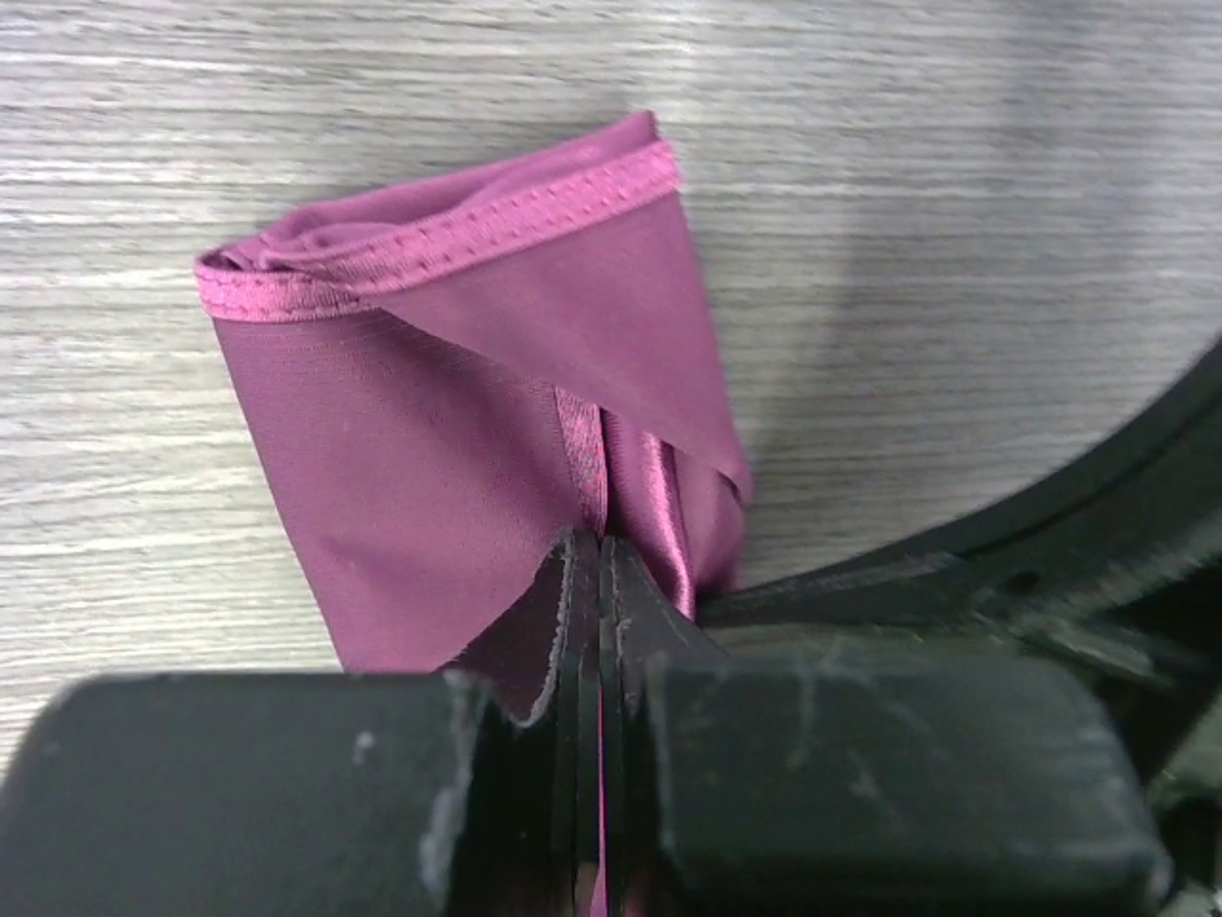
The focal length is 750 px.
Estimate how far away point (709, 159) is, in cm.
13.7
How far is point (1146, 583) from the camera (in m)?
0.08
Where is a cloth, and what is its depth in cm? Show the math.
Location: (472, 354)
Edges: (266, 474), (715, 350)
Span in pixels = √((715 − 266)² + (474 − 350)²) = 466 px
Real span ≈ 9.0 cm
Depth = focal length × real span ÷ span in pixels = 750 × 9.0 ÷ 466 = 14.5 cm
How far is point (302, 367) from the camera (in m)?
0.14
